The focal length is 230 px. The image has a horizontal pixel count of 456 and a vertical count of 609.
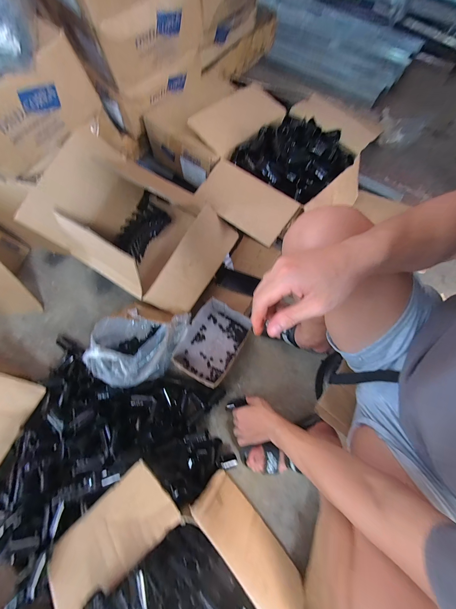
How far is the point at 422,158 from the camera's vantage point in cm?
93.3

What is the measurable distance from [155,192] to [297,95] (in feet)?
3.821

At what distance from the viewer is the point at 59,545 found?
471 mm

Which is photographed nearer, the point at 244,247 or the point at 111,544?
the point at 111,544

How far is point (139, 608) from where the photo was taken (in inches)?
15.58

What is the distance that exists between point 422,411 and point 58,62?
964 millimetres

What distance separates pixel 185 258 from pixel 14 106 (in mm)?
472

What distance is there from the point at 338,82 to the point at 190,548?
5.797 feet

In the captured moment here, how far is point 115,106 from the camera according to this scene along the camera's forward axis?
0.691m

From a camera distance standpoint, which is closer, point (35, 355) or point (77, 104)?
point (77, 104)

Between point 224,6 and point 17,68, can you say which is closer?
point 17,68

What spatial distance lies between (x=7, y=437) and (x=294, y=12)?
233.4cm

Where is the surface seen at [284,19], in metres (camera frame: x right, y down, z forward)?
(0.324, -1.624, 1.320)

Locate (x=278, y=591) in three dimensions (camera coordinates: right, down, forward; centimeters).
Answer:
(10.3, 58.4, 47.1)

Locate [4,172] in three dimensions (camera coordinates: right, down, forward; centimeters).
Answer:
(-53.6, -31.5, 55.4)

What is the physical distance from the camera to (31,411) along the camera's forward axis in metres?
0.586

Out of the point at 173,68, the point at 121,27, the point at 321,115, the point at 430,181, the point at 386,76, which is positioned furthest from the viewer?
the point at 386,76

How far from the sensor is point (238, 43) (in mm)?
924

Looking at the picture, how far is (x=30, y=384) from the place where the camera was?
0.602 m

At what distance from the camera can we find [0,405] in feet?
1.852

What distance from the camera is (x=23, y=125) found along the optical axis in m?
0.524

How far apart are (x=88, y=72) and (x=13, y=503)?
1098 mm

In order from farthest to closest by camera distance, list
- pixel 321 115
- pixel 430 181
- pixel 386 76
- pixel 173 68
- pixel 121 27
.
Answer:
pixel 386 76 > pixel 430 181 > pixel 321 115 > pixel 173 68 > pixel 121 27
